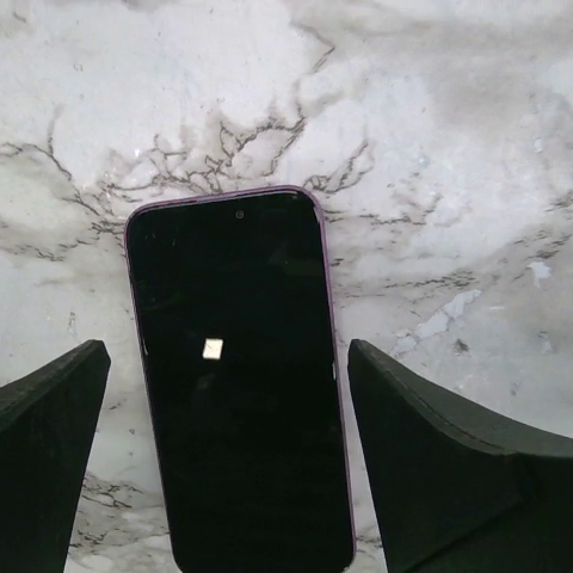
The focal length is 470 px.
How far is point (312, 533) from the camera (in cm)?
17.7
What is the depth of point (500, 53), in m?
0.16
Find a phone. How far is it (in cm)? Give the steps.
Position in the image: (229, 285)
Edges: (148, 396), (337, 377)
Span in the image = √((337 - 148)² + (396 - 377)²) = 190 px
True span ≈ 7.0 cm
Depth = focal length × true span / span in the image = 470 × 7.0 / 190 = 17.3 cm
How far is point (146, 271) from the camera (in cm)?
16.9
